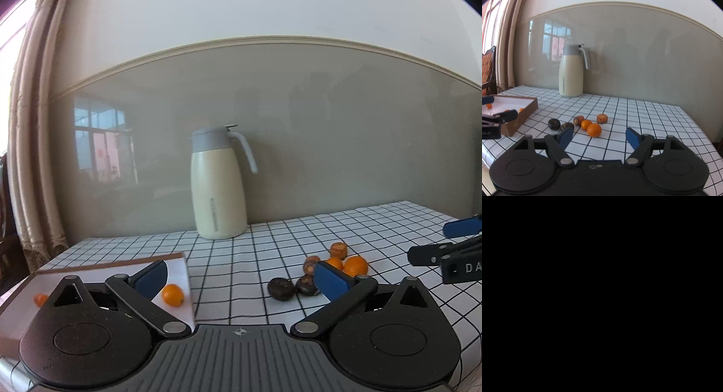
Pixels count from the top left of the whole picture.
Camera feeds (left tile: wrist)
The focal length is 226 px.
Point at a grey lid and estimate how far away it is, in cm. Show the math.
Location: (211, 141)
Edges: (192, 141), (228, 136)
Size in pixels = sqrt((228 - 192)^2 + (141 - 136)^2) = 36 px
True size ≈ 8.8 cm
Distance from the camera = focal length * true size / size in pixels = 226 * 8.8 / 36 = 55.2 cm
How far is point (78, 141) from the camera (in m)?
0.59
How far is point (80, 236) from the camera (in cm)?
65.7
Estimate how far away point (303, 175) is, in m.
0.63
